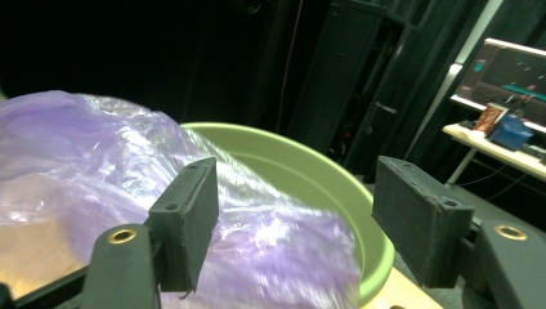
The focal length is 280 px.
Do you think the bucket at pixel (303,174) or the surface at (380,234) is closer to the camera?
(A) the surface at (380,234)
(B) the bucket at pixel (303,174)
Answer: A
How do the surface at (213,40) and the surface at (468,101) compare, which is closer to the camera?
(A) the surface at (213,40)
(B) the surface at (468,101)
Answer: A
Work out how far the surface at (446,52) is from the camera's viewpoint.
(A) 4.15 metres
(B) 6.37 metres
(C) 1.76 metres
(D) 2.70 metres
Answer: C
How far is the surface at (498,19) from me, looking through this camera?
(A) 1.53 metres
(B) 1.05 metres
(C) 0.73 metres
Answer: A
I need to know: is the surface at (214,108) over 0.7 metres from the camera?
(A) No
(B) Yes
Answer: B
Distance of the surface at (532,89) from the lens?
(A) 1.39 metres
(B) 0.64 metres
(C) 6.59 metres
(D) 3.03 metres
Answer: A
